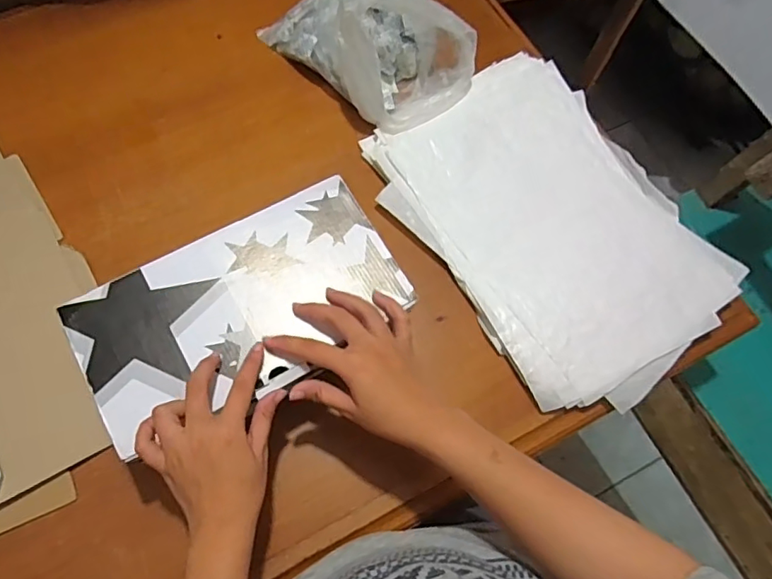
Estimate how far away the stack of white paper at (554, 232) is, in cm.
59.9
